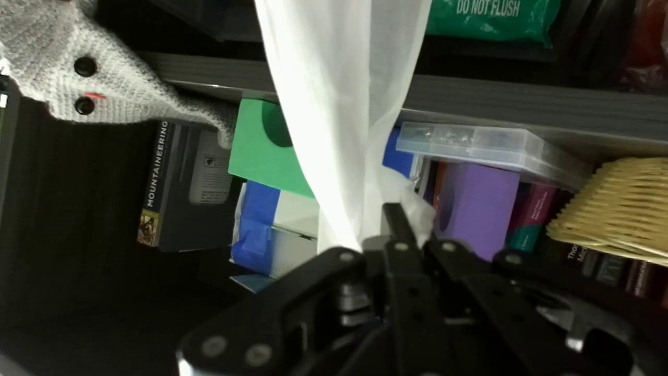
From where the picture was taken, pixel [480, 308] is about 4 in away.
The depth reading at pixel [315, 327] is 4 in.
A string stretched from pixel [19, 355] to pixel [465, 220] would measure 20 in.
